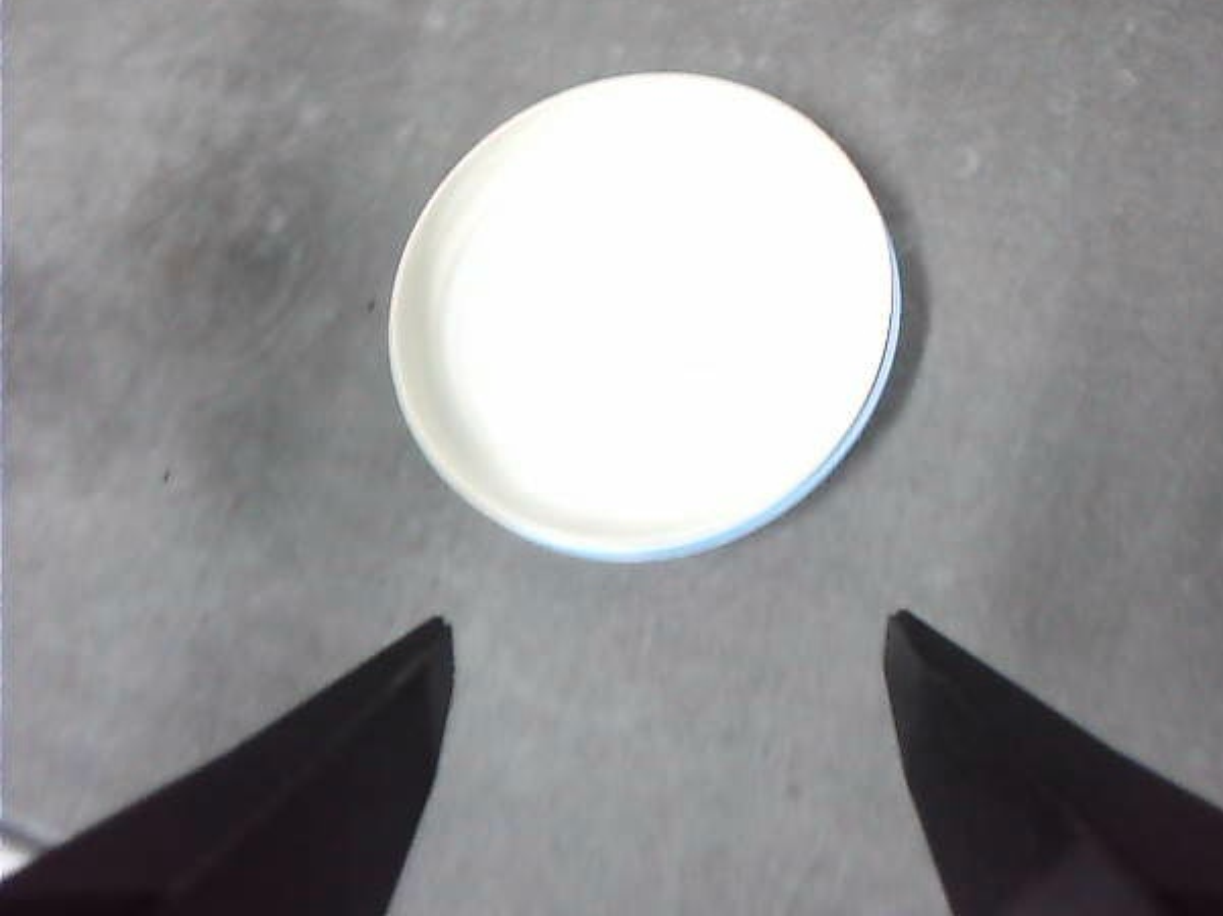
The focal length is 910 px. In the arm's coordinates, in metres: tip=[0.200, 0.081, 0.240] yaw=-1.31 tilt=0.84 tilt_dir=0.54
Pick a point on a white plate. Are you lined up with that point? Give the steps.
White plate: at (646, 310)
Going straight down, the gripper lands at: (856, 768)
Gap right in the image ≈ -0.072 m
Gap up in the image ≈ 0.186 m
Image right, in the arm's axes = (cos(yaw), sin(yaw)) = (cos(-1.31), sin(-1.31)) = (0.258, -0.966)
Image up, in the arm's axes = (-sin(yaw), cos(yaw)) = (0.966, 0.258)
Move = gap right * image right + gap up * image up = -0.072 * (0.258, -0.966) + 0.186 * (0.966, 0.258) = (0.161, 0.118) m
New position = tip + move = (0.200, 0.081) + (0.161, 0.118) = (0.361, 0.199) m
Distance to move = sqrt(0.161^2 + 0.118^2) = 0.200 m
Lined up (within 0.02 m)? 0.200 >= 0.02, so no
